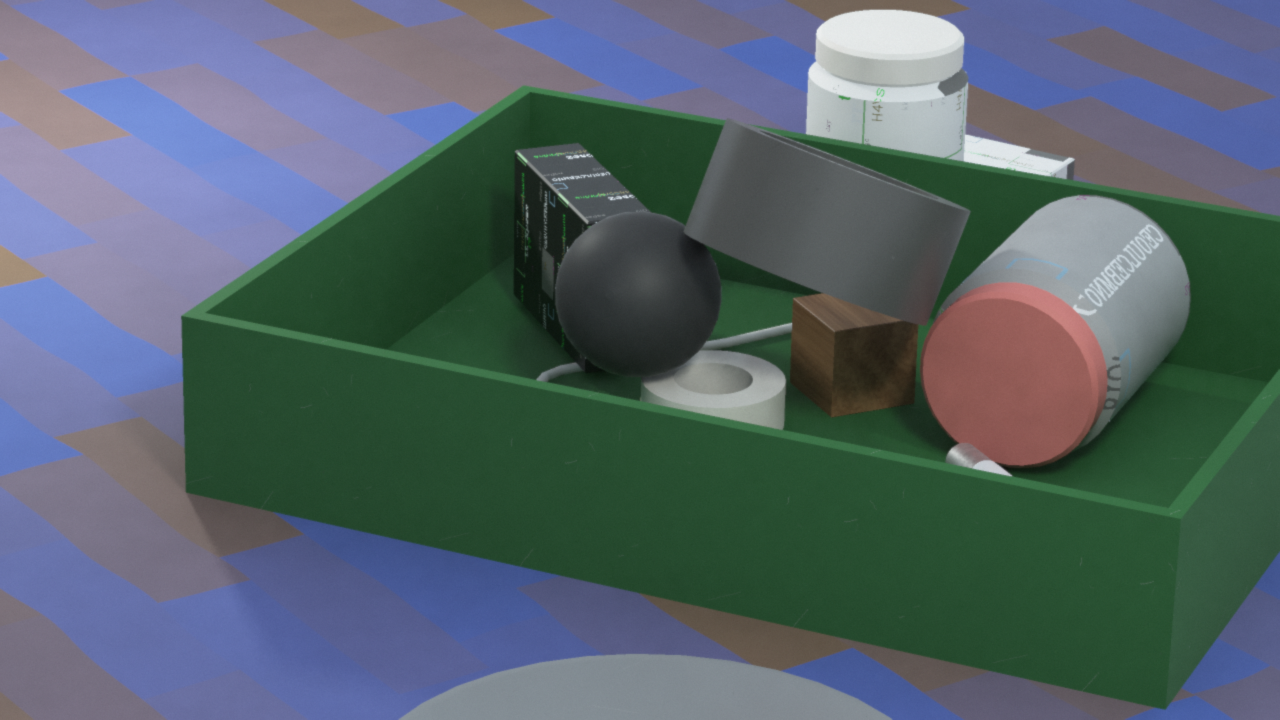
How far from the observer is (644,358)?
1614 mm

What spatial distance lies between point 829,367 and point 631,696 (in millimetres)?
282

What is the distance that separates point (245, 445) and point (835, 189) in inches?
9.76

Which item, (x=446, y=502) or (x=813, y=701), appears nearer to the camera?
(x=813, y=701)

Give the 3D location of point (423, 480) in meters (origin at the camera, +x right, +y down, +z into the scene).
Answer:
(-0.082, 0.046, 1.544)

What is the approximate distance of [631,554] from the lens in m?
1.516

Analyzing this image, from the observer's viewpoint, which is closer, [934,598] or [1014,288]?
[934,598]

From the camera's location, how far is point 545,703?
140.6 centimetres

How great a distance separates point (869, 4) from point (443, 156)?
1.609 ft

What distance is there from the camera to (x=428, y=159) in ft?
5.666

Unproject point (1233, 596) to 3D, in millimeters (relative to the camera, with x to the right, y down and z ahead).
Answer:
(220, 88, 1508)

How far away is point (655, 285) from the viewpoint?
1.603 metres

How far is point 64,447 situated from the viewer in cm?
163.0

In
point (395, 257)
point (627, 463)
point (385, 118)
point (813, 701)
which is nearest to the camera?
point (813, 701)

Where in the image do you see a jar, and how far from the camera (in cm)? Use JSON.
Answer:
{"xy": [1055, 331], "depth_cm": 158.4}

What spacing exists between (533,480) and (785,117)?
52.2cm

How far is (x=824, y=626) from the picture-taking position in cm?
149.2

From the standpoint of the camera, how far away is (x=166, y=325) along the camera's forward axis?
1748 millimetres
